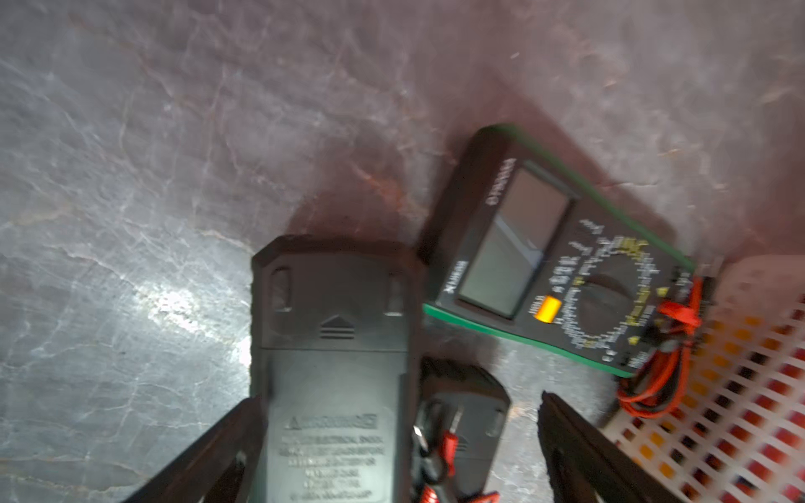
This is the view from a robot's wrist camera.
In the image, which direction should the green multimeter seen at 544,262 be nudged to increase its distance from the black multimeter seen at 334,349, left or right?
Right
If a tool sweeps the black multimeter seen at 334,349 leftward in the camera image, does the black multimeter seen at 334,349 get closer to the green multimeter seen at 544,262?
No
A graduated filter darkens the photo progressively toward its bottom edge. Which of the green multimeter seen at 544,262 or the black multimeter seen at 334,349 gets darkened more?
The black multimeter
